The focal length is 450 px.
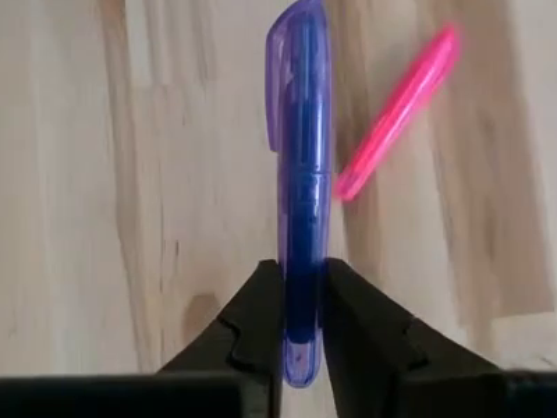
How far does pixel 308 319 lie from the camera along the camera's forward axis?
0.327 ft

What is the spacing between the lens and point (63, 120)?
19.9cm

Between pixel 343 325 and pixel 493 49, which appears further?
pixel 493 49

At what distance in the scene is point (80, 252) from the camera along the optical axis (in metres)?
0.195

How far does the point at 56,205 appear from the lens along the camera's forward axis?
0.196 meters

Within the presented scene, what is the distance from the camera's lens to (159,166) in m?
0.198

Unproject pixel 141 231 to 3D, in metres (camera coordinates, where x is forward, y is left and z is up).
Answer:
(0.196, 0.060, -0.010)

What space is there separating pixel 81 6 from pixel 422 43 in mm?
157

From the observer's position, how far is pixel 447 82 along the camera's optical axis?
20.4cm

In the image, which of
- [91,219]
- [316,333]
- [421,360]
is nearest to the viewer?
[421,360]

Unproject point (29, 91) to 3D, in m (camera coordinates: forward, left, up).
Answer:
(0.199, 0.113, 0.053)

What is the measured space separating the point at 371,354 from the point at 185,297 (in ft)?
0.460

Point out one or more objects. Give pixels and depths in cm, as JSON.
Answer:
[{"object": "pink marker", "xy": [400, 107], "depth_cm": 19.5}, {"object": "purple marker", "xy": [301, 131], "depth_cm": 9.2}]

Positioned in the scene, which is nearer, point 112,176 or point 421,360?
point 421,360

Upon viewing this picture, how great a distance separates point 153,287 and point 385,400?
0.150m

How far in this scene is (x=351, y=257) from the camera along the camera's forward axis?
198mm

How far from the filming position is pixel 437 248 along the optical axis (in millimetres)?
199

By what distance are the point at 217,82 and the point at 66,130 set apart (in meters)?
0.072
